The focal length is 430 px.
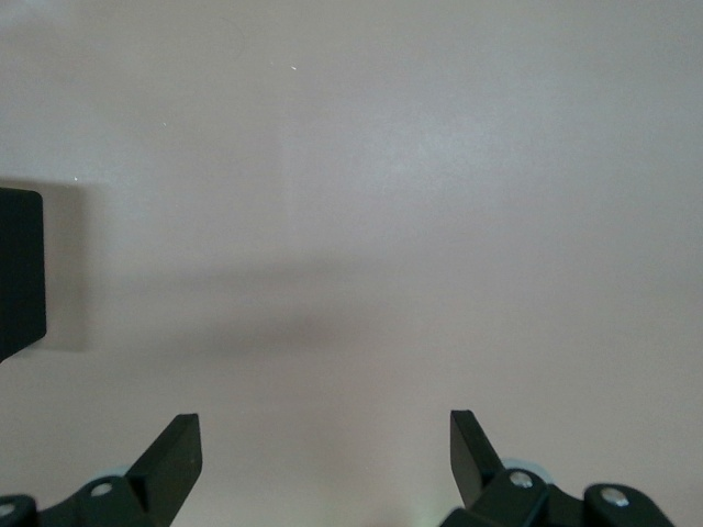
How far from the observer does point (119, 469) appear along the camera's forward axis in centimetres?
67.9

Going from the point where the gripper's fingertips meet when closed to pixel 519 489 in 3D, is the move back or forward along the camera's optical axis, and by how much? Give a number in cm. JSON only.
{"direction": "back", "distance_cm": 6.3}

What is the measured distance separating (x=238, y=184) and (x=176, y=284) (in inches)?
6.98

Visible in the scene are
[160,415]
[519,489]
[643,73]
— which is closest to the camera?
[519,489]

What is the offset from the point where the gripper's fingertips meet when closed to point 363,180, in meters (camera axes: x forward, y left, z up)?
(0.438, -0.023, 0.179)

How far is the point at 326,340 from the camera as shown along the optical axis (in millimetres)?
639

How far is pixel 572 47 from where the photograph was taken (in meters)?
0.567

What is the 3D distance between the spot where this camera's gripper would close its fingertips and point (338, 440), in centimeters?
54.4

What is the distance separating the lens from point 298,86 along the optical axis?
584 millimetres

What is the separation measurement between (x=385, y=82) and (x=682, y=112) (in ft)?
1.341

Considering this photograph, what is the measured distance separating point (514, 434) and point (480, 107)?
0.491 metres

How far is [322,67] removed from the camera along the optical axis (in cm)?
58.0

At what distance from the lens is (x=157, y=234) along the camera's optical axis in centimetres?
62.1

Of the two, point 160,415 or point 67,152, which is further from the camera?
point 160,415

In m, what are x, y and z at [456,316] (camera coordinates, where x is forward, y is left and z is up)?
(0.628, -0.151, -0.076)

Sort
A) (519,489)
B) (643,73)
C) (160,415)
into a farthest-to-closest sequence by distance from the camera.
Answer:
(160,415) → (643,73) → (519,489)

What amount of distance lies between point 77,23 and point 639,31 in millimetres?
761

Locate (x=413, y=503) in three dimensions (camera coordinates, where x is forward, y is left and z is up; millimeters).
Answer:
(677, -95, -383)

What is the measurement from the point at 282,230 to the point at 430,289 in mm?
231

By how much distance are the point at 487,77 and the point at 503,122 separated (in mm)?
65

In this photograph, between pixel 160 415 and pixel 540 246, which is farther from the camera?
pixel 160 415

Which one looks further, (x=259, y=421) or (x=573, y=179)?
(x=259, y=421)

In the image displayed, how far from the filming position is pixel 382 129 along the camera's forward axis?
23.25 inches

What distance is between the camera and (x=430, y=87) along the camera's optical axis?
580 mm

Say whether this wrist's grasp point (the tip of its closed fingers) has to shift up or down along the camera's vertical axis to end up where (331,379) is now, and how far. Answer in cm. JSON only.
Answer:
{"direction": "down", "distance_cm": 11.4}

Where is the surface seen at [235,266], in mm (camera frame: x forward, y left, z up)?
(625, 174, -1)

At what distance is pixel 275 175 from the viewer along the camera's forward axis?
23.76 inches
